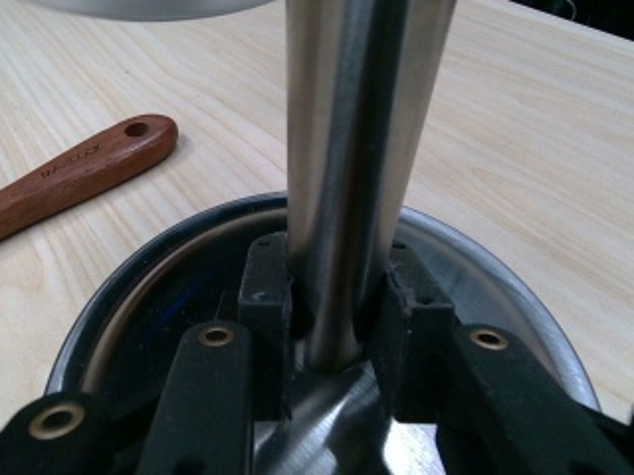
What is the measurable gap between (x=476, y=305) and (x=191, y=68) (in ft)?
0.631

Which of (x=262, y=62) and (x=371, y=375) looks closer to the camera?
(x=371, y=375)

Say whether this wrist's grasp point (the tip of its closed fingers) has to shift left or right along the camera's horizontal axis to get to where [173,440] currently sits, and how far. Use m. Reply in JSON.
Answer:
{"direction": "left", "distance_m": 0.016}

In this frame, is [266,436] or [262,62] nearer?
[266,436]

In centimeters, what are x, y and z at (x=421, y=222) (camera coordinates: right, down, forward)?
(3.7, -0.5, 15.9)

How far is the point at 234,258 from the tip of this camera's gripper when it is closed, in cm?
3.7

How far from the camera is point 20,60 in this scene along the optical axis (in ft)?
0.764

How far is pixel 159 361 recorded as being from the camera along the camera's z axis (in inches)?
4.24

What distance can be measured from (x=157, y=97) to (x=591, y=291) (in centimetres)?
20.2

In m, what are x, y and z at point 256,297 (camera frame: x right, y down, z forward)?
(-0.010, 0.010, 0.072)

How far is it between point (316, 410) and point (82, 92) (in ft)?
0.675

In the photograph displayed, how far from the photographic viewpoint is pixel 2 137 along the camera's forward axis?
7.30 inches

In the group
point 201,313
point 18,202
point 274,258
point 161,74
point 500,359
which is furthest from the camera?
point 161,74

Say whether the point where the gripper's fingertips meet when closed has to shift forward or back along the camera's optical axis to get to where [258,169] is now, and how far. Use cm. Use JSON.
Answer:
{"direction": "forward", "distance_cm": 6.7}

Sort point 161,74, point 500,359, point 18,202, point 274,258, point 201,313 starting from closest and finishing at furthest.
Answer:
point 500,359, point 274,258, point 201,313, point 18,202, point 161,74

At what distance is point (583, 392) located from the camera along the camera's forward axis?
10.2cm

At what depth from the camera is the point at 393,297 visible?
0.251 feet

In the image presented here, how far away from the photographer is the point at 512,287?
0.456 ft

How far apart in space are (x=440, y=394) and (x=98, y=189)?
144 millimetres

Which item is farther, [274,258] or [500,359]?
[274,258]

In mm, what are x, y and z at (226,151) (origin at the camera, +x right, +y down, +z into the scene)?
(-40, -38, 187)

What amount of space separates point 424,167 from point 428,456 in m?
0.125

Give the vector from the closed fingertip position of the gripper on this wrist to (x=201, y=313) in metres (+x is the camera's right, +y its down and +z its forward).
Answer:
(-0.033, 0.015, 0.005)

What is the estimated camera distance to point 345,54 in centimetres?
4.5

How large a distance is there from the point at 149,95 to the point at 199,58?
0.045m

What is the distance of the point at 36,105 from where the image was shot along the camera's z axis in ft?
0.669

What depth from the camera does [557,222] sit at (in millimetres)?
168
